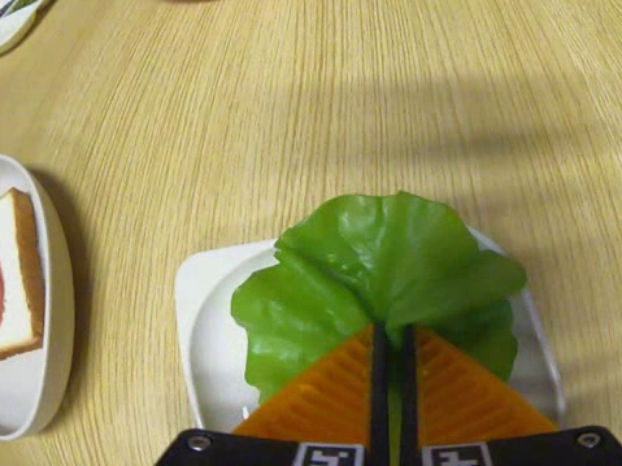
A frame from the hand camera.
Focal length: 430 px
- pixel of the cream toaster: no cream toaster in view
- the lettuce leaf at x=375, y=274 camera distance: 0.15 m
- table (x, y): x=464, y=92
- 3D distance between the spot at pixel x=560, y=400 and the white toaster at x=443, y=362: not visible
